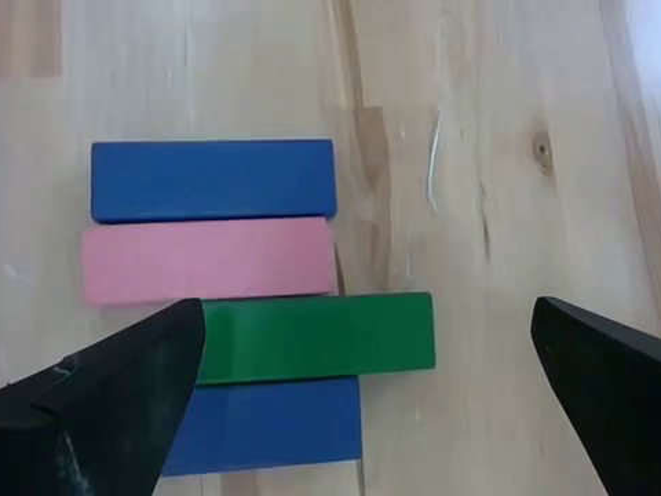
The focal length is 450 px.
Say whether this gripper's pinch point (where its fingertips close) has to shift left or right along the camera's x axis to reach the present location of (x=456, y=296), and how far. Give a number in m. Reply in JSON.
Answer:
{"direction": "right", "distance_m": 0.033}

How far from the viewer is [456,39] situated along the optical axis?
0.562 ft

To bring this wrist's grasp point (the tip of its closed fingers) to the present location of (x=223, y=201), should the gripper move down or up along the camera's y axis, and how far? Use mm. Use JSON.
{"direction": "up", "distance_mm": 32}

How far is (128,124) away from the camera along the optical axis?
0.151 meters

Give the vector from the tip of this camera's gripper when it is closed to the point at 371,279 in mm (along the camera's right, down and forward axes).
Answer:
(2, -7, 46)

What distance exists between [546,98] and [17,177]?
7.53 inches

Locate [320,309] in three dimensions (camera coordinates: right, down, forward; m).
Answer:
(-0.003, 0.019, 0.137)

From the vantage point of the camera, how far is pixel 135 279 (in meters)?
0.133

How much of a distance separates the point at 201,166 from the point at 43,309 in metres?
0.067

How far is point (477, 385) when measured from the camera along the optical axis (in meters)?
0.155

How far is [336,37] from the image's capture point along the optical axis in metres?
0.165

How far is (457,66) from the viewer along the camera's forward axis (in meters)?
0.170

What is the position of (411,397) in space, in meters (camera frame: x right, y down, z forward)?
(0.027, 0.051, 0.152)

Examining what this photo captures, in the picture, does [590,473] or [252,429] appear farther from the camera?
[590,473]

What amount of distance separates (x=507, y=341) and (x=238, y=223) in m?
0.102

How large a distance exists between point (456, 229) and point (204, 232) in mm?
87

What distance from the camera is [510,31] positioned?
0.175 metres

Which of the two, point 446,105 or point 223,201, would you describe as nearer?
point 223,201

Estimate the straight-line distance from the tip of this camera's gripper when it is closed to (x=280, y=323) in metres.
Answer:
0.038

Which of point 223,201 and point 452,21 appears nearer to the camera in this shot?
point 223,201

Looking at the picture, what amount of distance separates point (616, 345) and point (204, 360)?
0.339ft

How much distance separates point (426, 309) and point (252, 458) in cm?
6.8

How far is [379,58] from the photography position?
166mm

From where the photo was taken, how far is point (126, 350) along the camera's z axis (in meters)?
0.077

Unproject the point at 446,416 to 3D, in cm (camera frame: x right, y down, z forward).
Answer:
(4.0, 5.8, 15.2)
